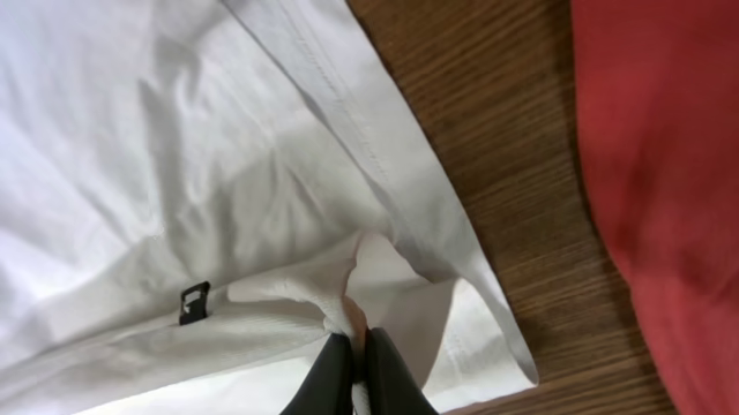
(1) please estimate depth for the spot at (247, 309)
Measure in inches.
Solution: ~7.4 in.
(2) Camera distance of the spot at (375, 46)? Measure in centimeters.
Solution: ~14.6 cm.
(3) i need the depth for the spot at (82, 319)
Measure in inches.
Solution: ~9.2 in.
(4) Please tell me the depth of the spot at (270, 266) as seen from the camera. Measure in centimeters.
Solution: ~18.4 cm.
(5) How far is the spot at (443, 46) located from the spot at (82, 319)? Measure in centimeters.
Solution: ~26.3 cm.
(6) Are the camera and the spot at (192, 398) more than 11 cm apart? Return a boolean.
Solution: True
